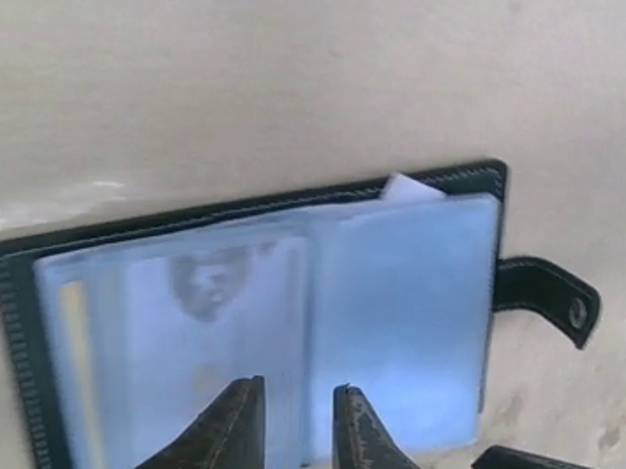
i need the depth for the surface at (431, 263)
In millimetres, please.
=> About 241mm.
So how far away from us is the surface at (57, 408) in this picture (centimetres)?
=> It's 21.1cm away.
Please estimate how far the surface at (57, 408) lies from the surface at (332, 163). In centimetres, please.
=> Around 10.5cm.
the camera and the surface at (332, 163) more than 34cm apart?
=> nope
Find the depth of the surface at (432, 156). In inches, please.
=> Estimated at 9.5in.
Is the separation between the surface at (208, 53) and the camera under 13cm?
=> nope
